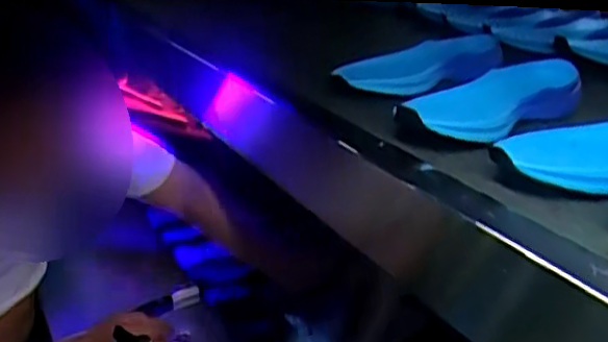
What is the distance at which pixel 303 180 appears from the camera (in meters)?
1.176

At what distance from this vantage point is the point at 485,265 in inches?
20.74

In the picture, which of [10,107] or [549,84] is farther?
[10,107]

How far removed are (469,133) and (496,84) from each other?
11.3 centimetres

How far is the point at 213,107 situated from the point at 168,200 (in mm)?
168

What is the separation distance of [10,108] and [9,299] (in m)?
0.252

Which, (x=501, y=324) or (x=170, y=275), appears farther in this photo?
(x=170, y=275)

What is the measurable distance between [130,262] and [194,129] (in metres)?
0.529

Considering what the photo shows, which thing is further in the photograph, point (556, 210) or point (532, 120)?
point (532, 120)

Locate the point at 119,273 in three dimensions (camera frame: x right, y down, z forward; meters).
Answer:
(-0.329, 0.183, 1.162)

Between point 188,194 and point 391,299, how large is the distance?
1.413ft

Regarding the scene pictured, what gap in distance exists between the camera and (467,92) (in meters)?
0.666

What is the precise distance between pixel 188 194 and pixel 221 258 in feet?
0.624

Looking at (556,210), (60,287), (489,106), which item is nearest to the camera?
(556,210)

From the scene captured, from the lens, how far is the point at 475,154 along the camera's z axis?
0.585 meters

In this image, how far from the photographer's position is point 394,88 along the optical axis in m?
0.732

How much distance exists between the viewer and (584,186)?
0.498 m

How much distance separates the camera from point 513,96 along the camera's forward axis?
653mm

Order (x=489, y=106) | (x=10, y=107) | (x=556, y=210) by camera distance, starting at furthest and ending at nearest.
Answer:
(x=10, y=107) > (x=489, y=106) > (x=556, y=210)

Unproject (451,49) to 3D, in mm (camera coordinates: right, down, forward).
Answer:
(178, -147, 790)

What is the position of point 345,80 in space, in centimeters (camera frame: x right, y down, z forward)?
(4.5, -9.8, 71.3)

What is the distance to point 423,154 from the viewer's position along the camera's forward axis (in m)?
0.593

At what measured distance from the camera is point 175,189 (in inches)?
39.58
